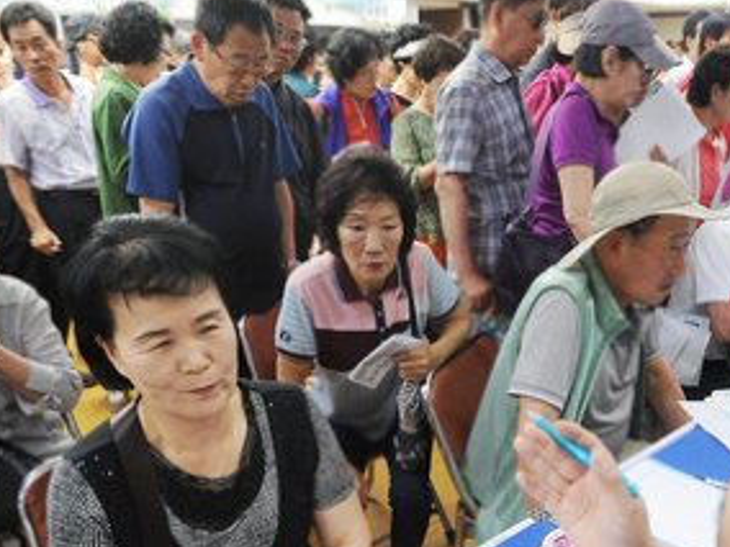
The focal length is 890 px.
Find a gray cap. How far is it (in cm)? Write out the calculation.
Pixel: (638, 201)
Opposite edges: (559, 263), (687, 186)
Apparent size = sqrt((687 - 559)^2 + (263 - 186)^2) = 149 px
Physical size: about 25.2 cm
Distance = focal length * physical size / apparent size = 890 * 25.2 / 149 = 150.5 cm
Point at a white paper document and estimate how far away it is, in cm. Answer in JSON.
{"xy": [679, 509], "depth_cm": 133.1}
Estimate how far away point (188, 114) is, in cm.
224.5
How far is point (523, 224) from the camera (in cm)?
234.6
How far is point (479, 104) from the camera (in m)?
2.290
